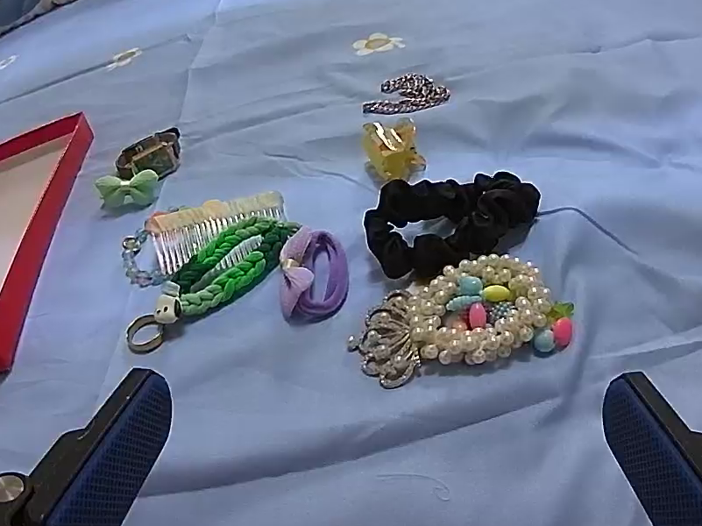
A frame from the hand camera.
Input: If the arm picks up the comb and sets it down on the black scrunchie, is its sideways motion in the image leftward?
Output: no
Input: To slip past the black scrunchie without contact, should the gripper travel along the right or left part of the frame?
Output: left
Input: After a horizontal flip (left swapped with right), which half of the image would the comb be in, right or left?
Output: right
